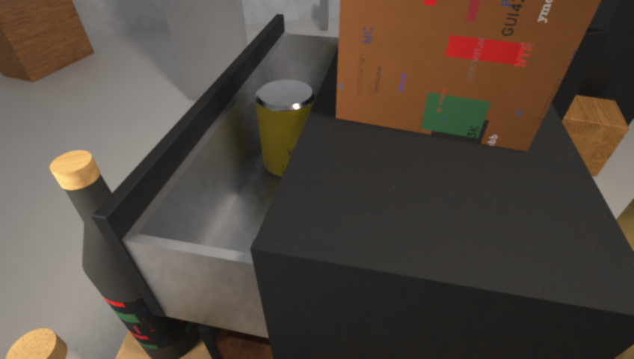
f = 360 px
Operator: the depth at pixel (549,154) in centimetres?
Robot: That's 27.8cm.
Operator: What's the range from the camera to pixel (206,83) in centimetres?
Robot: I'd say 206.1cm.
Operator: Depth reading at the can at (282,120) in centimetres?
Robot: I'd say 41.6cm.
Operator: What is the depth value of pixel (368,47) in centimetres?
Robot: I'd estimate 26.8cm.
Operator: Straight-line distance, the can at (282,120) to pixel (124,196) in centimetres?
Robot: About 20.3cm.
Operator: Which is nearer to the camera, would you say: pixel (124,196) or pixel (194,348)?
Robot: Pixel (124,196) is nearer the lens.
